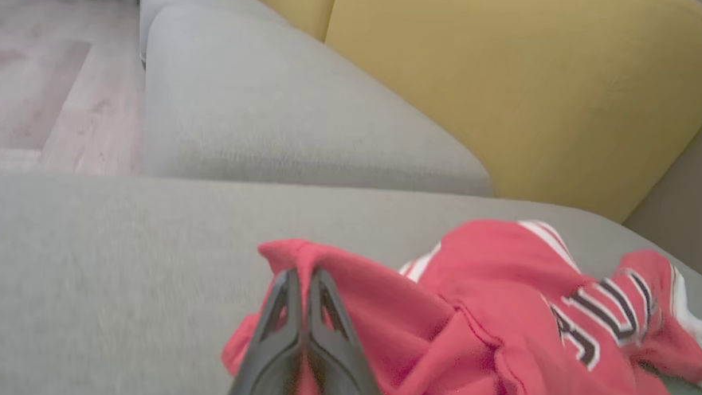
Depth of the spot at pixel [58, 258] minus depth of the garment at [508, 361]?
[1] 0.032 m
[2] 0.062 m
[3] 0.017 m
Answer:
2
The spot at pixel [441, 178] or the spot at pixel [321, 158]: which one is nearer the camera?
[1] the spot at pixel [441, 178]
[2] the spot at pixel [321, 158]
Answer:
2
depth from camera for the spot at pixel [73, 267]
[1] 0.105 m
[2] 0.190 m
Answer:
2
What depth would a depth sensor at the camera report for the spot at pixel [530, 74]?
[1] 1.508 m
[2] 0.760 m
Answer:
2
